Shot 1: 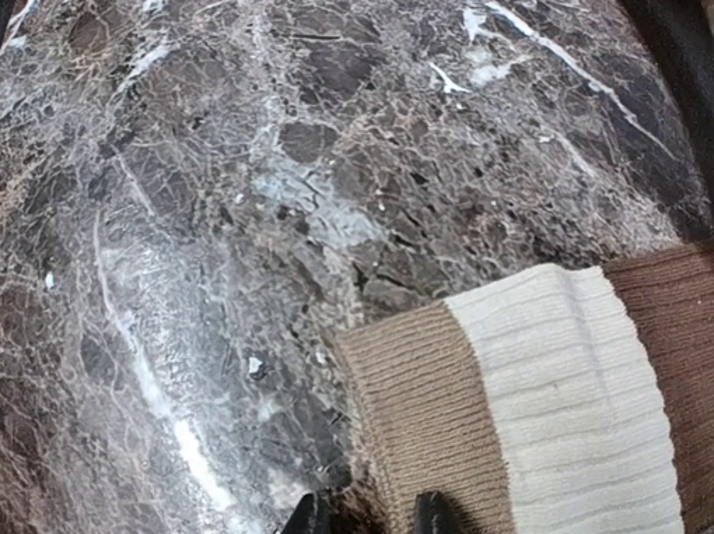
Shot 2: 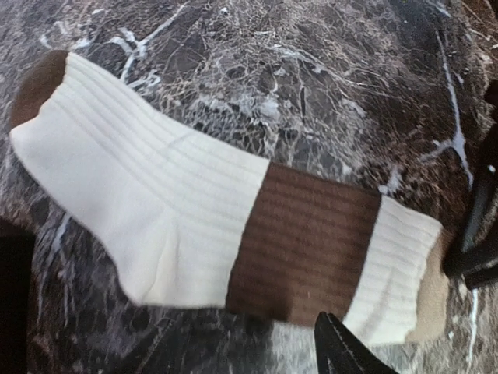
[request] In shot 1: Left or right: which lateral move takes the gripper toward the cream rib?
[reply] right
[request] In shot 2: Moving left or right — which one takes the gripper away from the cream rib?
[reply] left
